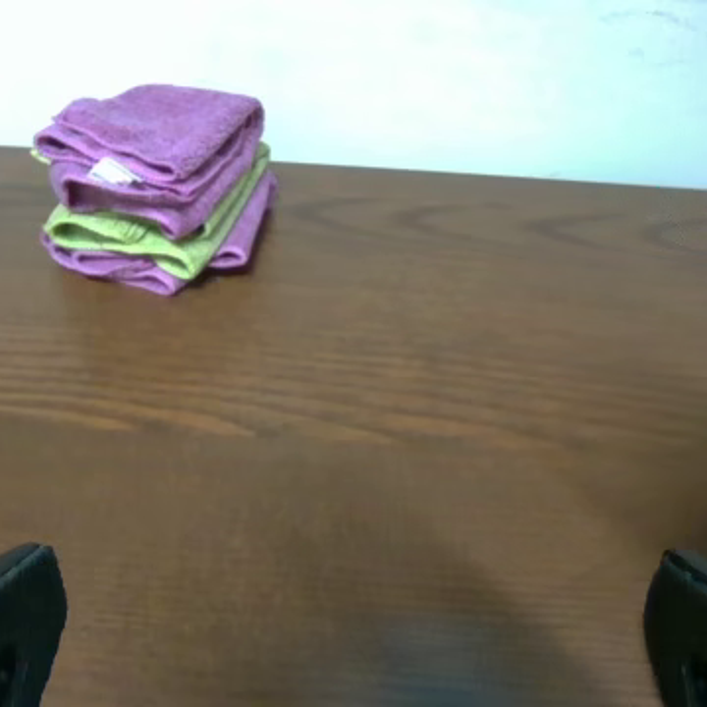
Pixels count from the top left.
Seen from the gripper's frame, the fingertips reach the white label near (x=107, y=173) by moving 14 centimeters left, 1 centimeter up and 29 centimeters forward.
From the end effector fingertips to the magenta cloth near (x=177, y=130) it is 37 centimeters.
